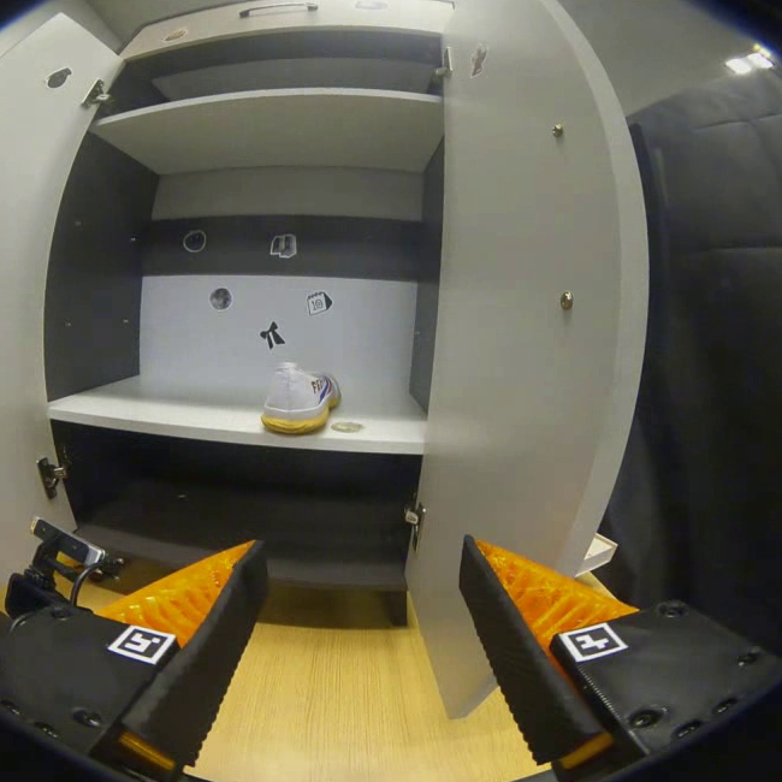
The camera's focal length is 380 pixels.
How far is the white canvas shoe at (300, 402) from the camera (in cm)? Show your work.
Actual span ~ 6.5 cm
Edges: (269, 392), (328, 412)
Apparent span = sqrt((328 - 269)**2 + (412 - 392)**2) = 62 px
Distance = focal length * actual span / apparent span = 380 * 6.5 / 62 = 39.8 cm
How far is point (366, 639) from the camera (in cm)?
40.9
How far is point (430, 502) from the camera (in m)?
0.344
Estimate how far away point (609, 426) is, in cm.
12.0
